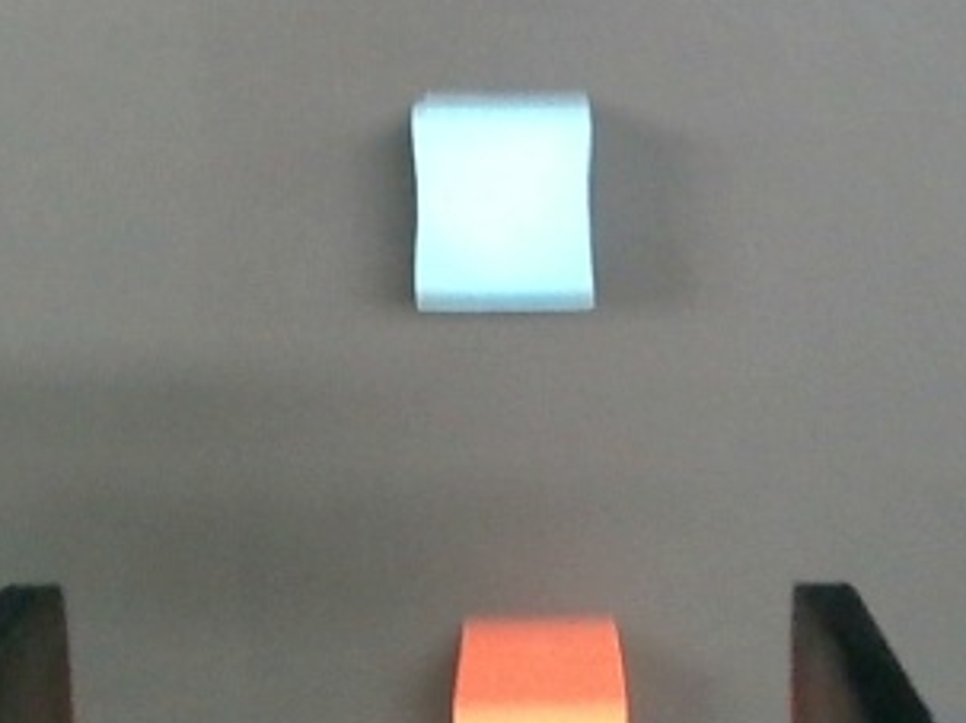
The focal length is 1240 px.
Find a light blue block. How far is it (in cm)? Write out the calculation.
Location: (502, 157)
Opposite edges: (501, 95), (505, 309)
Apparent span = √((505 − 501)² + (309 − 95)²) = 214 px
Physical span ≈ 7.5 cm
Depth = focal length × physical span ÷ apparent span = 1240 × 7.5 ÷ 214 = 43.5 cm
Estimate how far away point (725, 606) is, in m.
0.478
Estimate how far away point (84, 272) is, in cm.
46.9
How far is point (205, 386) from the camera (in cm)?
47.3
